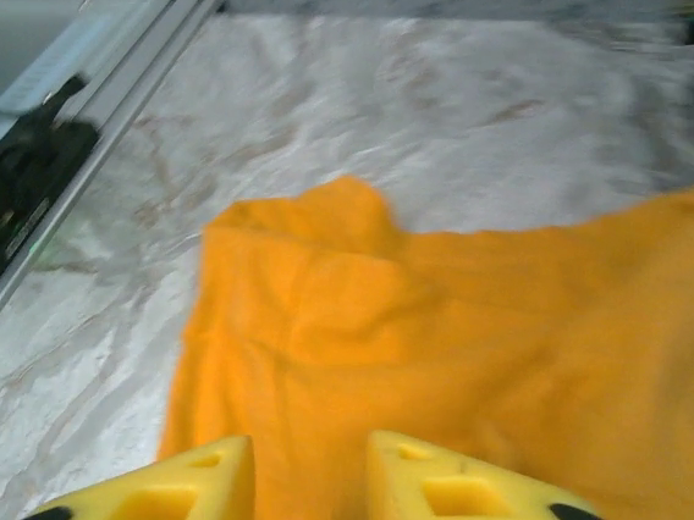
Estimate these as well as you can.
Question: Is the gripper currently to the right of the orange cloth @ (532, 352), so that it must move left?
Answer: Nope.

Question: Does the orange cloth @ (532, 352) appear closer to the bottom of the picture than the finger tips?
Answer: Nope.

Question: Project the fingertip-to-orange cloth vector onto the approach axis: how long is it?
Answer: Estimated 94 millimeters.

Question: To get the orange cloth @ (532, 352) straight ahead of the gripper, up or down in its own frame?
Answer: Go down.

